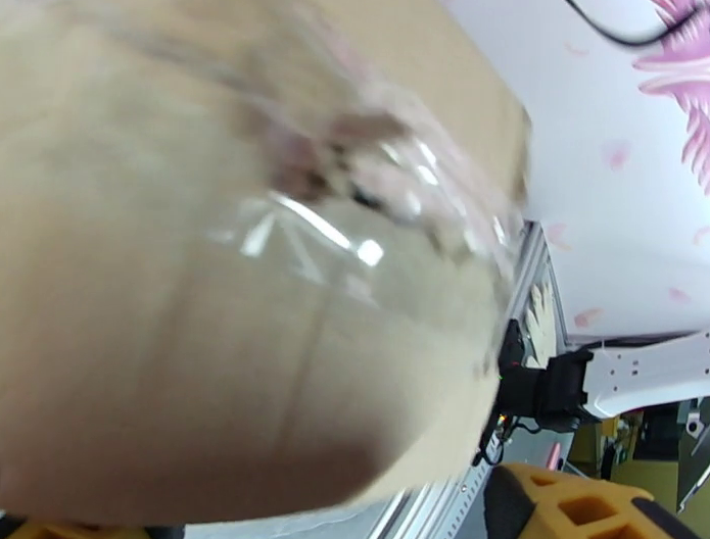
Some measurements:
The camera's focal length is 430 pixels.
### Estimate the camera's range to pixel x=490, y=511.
88 mm

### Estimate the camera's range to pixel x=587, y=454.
1661 mm

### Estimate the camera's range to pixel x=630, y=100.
473 mm

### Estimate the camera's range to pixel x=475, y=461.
469 mm

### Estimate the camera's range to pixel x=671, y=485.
1674 mm

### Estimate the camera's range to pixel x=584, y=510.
69 mm

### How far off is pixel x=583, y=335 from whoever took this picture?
772 mm

